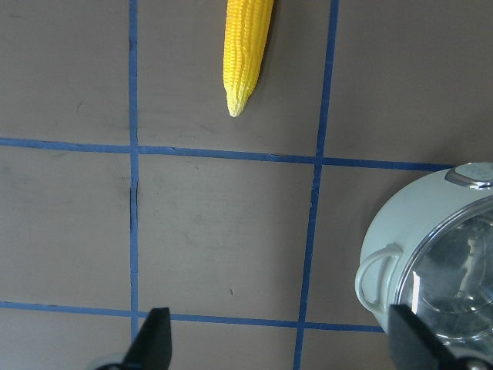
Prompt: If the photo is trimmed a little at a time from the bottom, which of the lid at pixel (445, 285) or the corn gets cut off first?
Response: the lid

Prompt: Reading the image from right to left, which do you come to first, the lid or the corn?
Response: the lid

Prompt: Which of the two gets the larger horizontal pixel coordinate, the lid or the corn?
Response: the lid

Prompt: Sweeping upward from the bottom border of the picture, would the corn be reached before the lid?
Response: no

